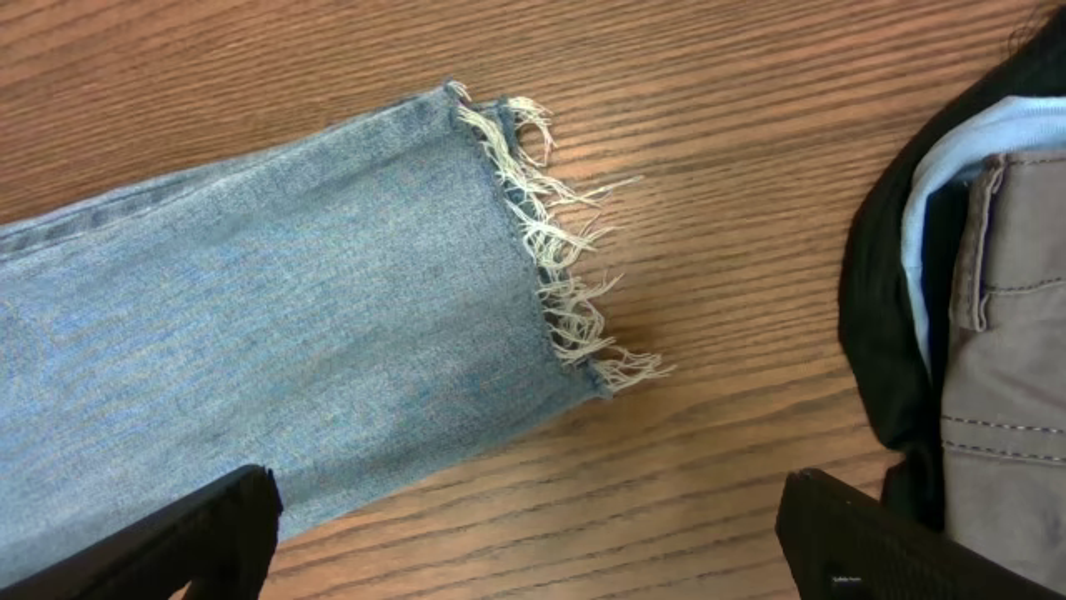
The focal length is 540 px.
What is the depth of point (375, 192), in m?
0.21
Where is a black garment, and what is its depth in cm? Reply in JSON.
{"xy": [901, 397], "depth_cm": 18.2}
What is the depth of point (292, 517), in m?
0.21
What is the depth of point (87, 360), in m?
0.22
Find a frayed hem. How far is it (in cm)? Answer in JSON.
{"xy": [623, 367], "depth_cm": 20.0}
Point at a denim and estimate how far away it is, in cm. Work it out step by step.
Position in the image: (272, 314)
Endpoints: (204, 167), (317, 521)
Apparent size = sqrt((317 - 204)^2 + (521 - 167)^2) = 372 px
Physical size: about 14.7 cm
Distance = focal length * physical size / apparent size = 540 * 14.7 / 372 = 21.3 cm
